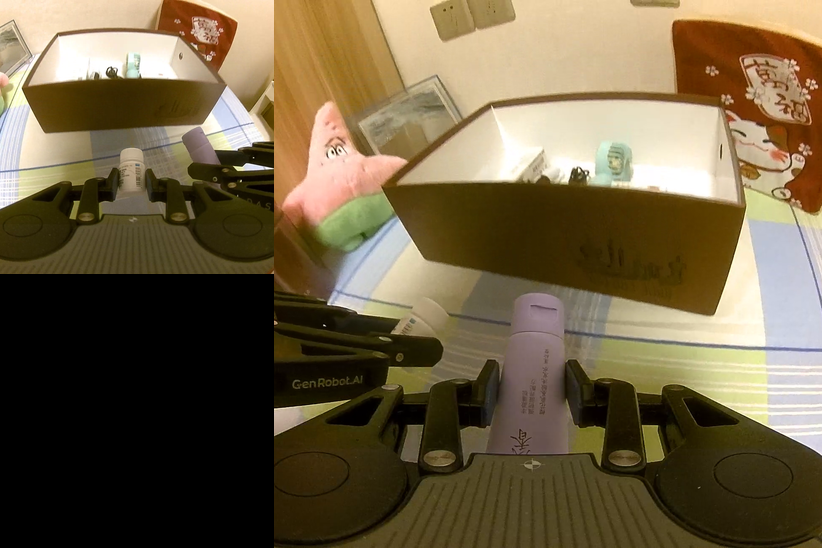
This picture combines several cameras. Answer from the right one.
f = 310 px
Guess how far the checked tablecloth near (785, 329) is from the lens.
22.3 cm
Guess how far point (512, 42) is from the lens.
48.4 cm
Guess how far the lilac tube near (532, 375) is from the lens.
12.2 cm
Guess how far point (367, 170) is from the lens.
40.8 cm
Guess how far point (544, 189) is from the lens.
22.2 cm
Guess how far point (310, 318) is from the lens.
14.9 cm
